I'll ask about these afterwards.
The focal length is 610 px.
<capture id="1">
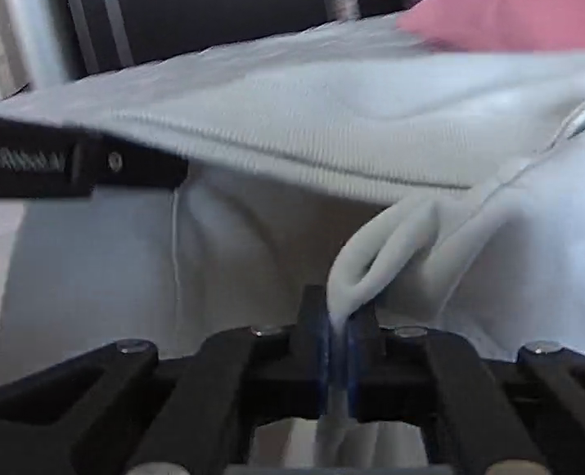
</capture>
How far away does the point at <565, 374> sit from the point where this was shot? About 8.0 cm from the camera.
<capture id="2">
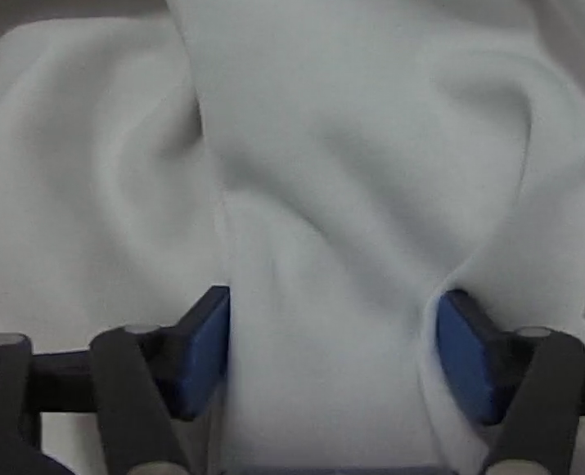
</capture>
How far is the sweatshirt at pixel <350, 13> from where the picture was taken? Approximately 14.0 cm.
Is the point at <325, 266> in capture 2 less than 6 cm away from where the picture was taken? No
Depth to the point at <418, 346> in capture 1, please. Somewhere near 9.6 cm.
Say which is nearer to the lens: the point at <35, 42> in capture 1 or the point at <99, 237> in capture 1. I'd say the point at <99, 237> in capture 1.
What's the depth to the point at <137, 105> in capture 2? Approximately 16.4 cm.
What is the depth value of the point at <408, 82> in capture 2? I'd say 14.2 cm.
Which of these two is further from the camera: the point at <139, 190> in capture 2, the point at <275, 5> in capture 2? That would be the point at <139, 190> in capture 2.
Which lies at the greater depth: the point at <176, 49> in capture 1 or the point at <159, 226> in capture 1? Farther: the point at <176, 49> in capture 1
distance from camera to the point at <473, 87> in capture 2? The camera is 14.0 cm from the point at <473, 87> in capture 2.
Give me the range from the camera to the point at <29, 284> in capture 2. I'd estimate 15.3 cm.
